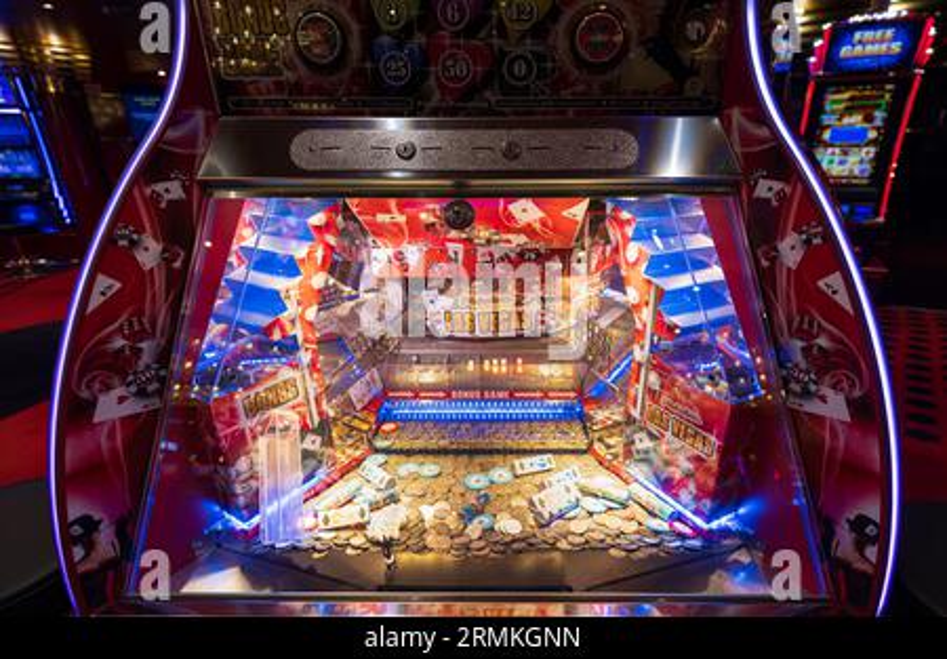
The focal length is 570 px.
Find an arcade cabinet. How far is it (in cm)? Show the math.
Pixel: (865, 112)
Edges: (870, 270), (876, 15)
Span in pixels = √((876 − 870)² + (270 − 15)²) = 255 px
Real span ≈ 171.0 cm
Depth = focal length × real span / span in pixels = 570 × 171.0 / 255 = 382.2 cm
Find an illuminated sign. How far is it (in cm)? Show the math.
Pixel: (872, 47)
Edges: (828, 53), (918, 38)
Span in pixels = √((918 − 828)² + (53 − 38)²) = 91 px
Real span ≈ 59.4 cm
Depth = focal length × real span / span in pixels = 570 × 59.4 / 91 = 372.1 cm
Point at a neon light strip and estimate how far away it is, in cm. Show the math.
Pixel: (899, 146)
Edges: (880, 217), (918, 74)
Span in pixels = √((918 − 880)² + (217 − 74)²) = 148 px
Real span ≈ 98.7 cm
Depth = focal length × real span / span in pixels = 570 × 98.7 / 148 = 380.1 cm
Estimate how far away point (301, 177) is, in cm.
135.6
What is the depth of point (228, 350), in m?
1.628
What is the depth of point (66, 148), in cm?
497.7
